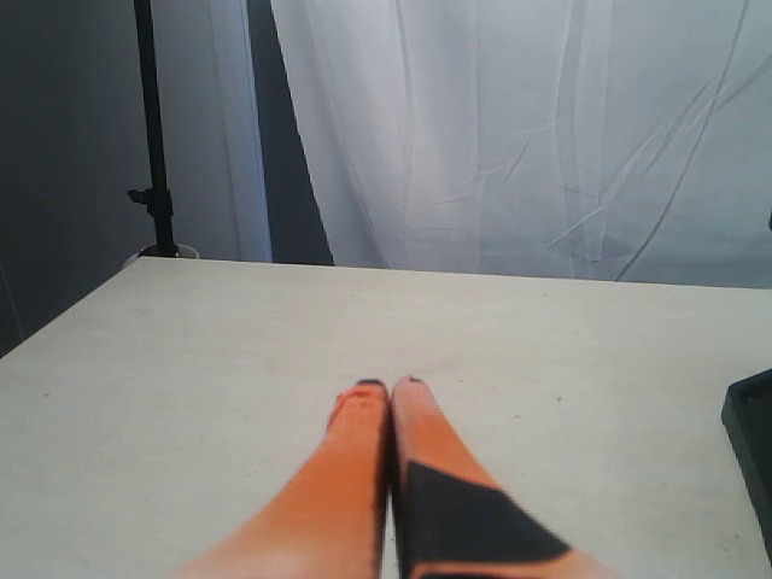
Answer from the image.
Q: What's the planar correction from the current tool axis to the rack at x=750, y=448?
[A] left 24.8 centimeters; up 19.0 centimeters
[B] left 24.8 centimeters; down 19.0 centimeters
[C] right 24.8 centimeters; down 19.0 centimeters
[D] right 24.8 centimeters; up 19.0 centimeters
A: [C]
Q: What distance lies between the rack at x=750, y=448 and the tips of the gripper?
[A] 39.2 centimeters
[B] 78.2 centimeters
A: [A]
